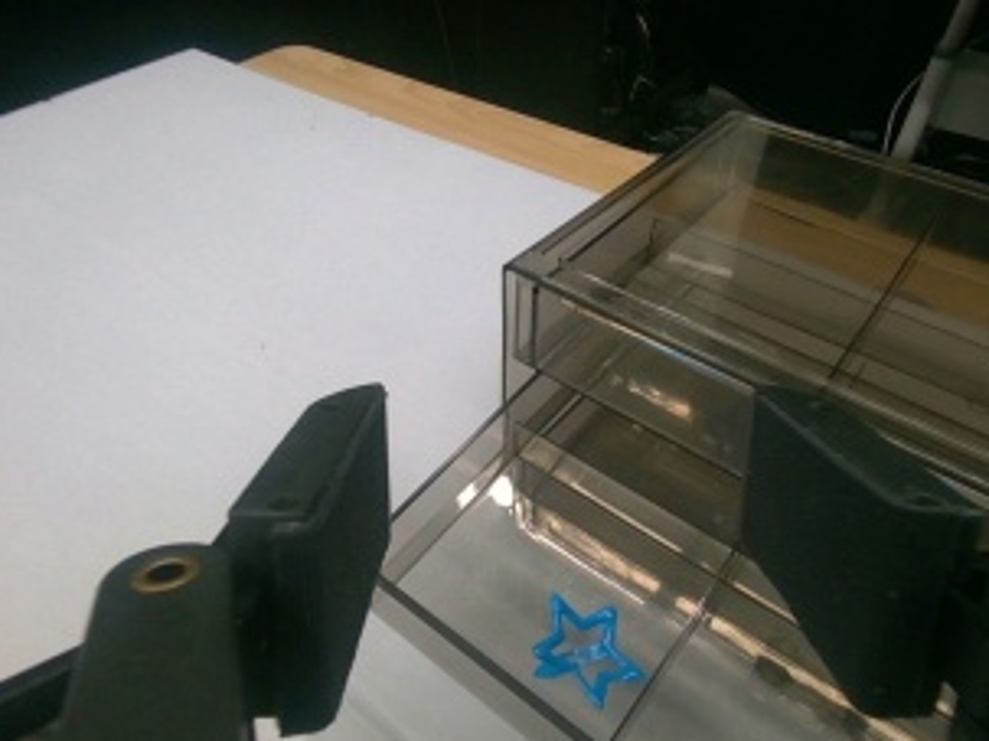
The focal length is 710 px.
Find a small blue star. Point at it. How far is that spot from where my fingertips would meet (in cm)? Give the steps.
Where the fingertips would meet: pixel (544, 432), depth ≈ 11.2 cm
Small blue star: pixel (569, 661), depth ≈ 21.3 cm
Forward = object depth − fingertip depth = 21.3 − 11.2 = 10.1 cm
Right of the fingertips ≈ 1.6 cm
Down from the fingertips ≈ 7.5 cm
Distance = √(forward² + right² + down²) = √(10.1² + 1.6² + 7.5²) = 12.7 cm
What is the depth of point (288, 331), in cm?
32.9
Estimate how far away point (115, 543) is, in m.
0.249
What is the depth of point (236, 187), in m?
0.423
